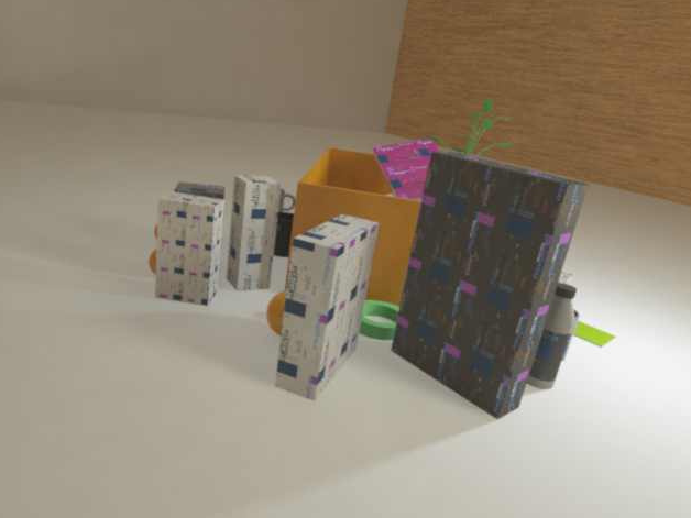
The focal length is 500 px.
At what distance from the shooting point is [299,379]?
65.7 cm

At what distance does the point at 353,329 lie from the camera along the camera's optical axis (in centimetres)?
76.0

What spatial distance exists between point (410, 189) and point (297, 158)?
154.7 centimetres

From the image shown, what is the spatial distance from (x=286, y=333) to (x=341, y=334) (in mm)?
91

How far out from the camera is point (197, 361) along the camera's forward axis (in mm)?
703

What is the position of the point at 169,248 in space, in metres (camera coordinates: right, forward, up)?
(-0.295, 0.838, 0.019)

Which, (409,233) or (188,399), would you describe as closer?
(188,399)

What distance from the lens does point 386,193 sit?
148.6 centimetres

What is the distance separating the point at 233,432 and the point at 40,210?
94.9 centimetres

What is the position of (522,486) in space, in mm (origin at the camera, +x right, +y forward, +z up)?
(198, 571, -255)

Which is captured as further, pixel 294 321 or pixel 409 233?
pixel 409 233

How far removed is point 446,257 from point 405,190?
0.508m

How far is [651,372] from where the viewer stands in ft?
2.945

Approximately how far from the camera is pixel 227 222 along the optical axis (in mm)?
1360

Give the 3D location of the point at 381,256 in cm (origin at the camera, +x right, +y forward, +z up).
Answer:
(6.6, 92.9, 0.4)

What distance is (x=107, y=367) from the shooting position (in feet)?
2.148

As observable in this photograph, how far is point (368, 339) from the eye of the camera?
84.7 cm

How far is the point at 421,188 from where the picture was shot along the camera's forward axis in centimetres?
120.5

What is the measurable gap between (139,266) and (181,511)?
0.621 meters

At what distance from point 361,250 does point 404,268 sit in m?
0.262
